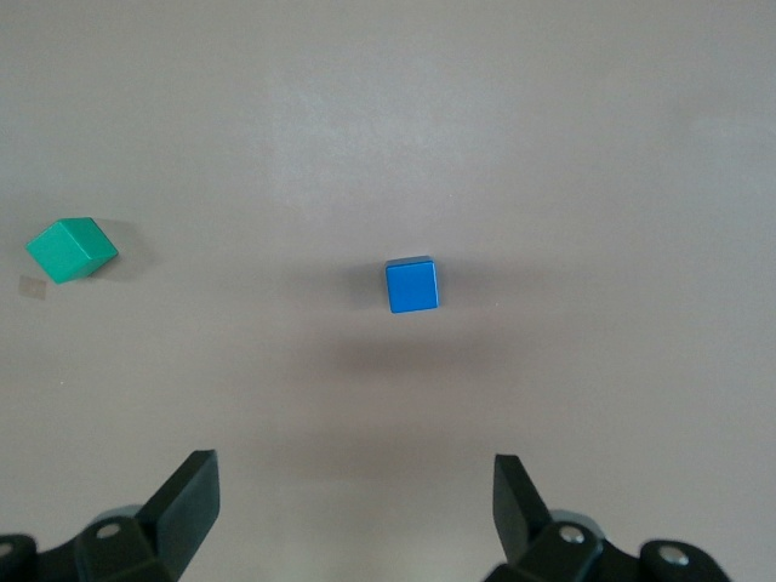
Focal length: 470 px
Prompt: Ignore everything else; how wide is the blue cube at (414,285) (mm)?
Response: 50 millimetres

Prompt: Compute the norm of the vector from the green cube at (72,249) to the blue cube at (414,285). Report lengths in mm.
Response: 347 millimetres

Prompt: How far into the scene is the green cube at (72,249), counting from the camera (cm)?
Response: 46.9 centimetres

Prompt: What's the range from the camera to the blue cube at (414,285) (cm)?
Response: 47.8 centimetres

